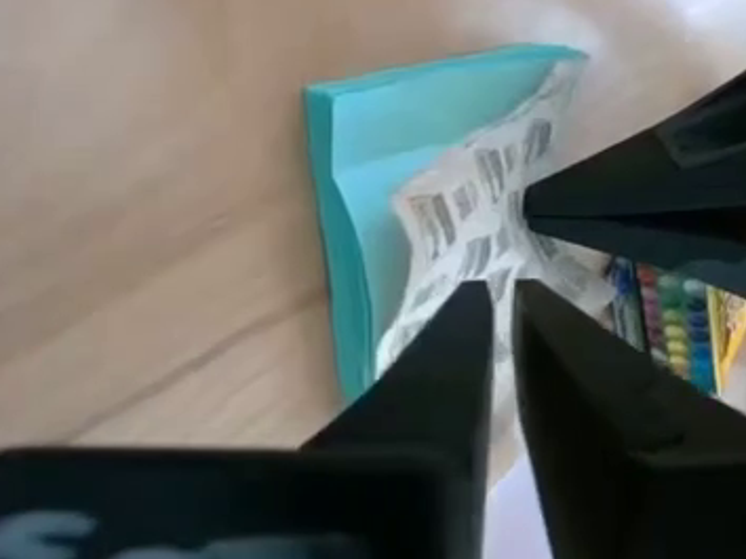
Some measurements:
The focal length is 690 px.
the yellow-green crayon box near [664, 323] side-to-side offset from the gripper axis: 7 centimeters to the right.
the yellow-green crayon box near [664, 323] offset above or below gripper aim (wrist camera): 7 centimeters down.
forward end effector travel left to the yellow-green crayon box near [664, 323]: 12 centimeters.
